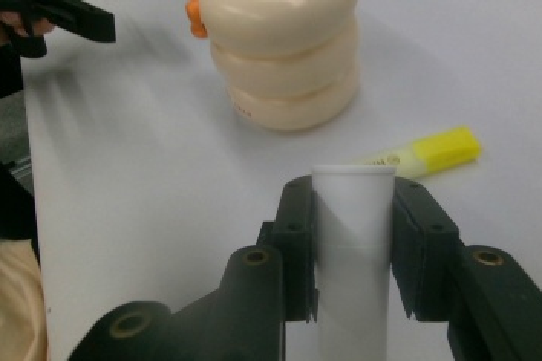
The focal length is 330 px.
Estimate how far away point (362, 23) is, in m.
0.32
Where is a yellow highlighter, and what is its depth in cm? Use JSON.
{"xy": [449, 149], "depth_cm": 21.3}
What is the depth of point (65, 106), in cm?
29.6
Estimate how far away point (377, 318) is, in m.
0.09
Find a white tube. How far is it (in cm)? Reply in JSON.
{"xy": [354, 187], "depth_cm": 8.4}
